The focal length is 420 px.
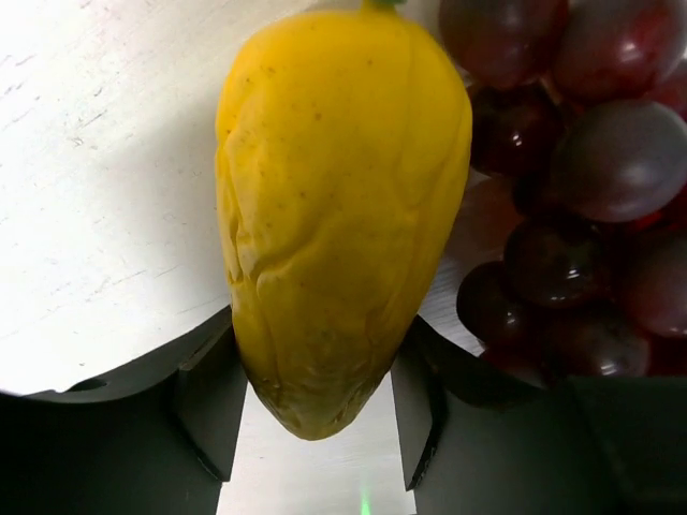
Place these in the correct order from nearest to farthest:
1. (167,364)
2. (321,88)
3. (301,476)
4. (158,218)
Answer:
1. (321,88)
2. (167,364)
3. (158,218)
4. (301,476)

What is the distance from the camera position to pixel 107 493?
53 millimetres

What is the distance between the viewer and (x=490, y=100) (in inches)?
3.26

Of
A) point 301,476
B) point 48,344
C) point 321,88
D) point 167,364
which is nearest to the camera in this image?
point 321,88

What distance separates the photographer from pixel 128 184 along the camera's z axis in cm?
10.9

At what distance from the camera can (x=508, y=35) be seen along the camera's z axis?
0.068 meters

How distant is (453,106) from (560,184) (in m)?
0.024

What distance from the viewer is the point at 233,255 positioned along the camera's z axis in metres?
0.086

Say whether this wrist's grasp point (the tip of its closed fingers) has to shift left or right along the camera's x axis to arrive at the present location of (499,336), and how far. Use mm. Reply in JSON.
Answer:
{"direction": "right", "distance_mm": 45}

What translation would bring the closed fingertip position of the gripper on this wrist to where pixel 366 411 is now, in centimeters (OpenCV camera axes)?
(2.1, 5.6, 5.6)

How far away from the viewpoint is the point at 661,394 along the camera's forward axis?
0.112 feet

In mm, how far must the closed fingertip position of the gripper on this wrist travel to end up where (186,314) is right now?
48

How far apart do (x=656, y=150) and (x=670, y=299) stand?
26 mm

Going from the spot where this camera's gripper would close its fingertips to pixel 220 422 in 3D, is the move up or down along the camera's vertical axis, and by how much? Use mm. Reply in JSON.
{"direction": "down", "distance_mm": 18}

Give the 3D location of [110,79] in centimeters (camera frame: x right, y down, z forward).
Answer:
(-4.8, -3.9, 8.9)

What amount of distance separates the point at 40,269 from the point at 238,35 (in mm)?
103

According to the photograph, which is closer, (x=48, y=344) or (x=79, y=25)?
(x=79, y=25)

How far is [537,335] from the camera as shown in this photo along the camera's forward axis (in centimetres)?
9.7

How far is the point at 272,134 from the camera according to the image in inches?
2.64

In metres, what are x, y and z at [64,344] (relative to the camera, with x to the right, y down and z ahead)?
(-0.108, 0.033, 0.166)

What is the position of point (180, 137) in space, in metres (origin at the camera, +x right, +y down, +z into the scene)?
(-0.037, -0.029, 0.100)

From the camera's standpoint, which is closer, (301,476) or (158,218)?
(158,218)

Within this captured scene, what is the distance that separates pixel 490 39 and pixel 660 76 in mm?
27

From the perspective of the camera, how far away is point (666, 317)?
0.072 meters

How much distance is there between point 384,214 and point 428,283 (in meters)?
0.025
